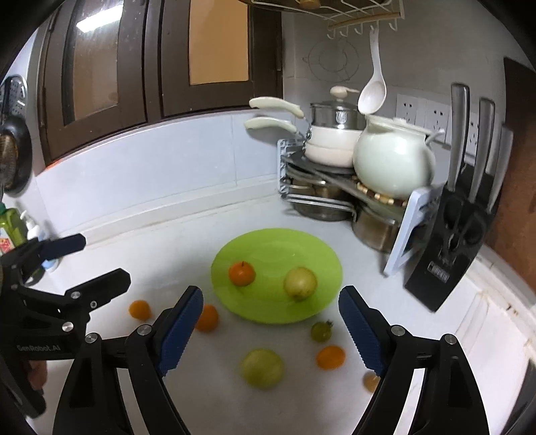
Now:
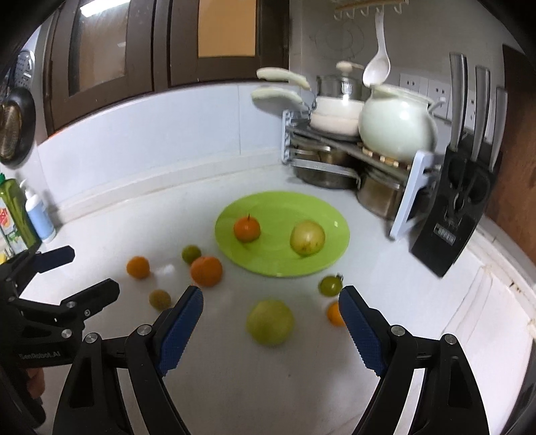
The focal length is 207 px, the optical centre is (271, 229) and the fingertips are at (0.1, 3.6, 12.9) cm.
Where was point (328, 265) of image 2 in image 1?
[320, 310]
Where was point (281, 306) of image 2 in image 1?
[273, 354]
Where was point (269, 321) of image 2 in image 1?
[262, 368]
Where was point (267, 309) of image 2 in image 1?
[259, 357]
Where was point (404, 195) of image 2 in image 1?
[399, 232]
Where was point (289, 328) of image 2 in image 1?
[280, 374]
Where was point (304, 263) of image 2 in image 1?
[296, 310]
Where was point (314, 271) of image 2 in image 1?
[305, 318]
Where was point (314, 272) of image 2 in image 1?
[306, 318]
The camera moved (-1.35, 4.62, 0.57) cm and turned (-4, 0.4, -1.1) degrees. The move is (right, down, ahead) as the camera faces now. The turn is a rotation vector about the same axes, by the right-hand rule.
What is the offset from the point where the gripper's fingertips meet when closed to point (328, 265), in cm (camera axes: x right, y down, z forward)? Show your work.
Match in image 1: (320, 310)
Lens distortion: too large to triangulate
Depth by eye ≈ 26.4 cm
Right of the camera ≈ 7.6 cm
Down from the camera ≈ 4.7 cm
From the fingertips = (right, down, depth) − fingertips = (7.6, 4.7, 26.4) − (0.1, 3.6, 12.9) = (7.5, 1.1, 13.5) cm
Would closing now pinch that exact spot? no
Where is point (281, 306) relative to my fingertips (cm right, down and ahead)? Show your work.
Match in image 1: (273, 354)
Lens distortion: too large to triangulate
Depth by eye ≈ 19.2 cm
Right of the camera ≈ 1.0 cm
Down from the camera ≈ 7.5 cm
From the fingertips = (right, down, depth) − fingertips = (1.0, 7.5, 19.2) − (0.1, 3.6, 12.9) = (0.9, 3.9, 6.3) cm
Would closing now pinch that exact spot? no
